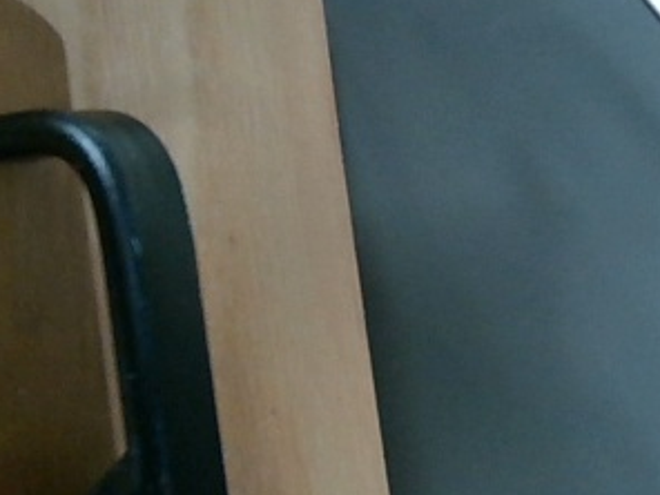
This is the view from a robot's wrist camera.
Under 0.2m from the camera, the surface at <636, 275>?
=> No
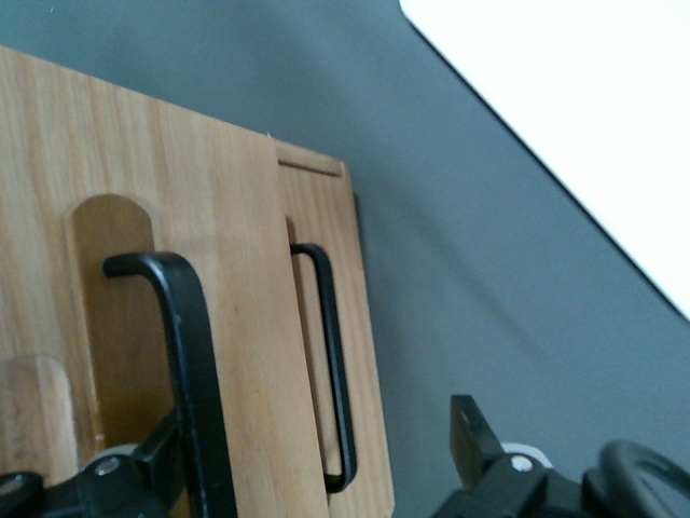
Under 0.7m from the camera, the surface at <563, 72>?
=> Yes
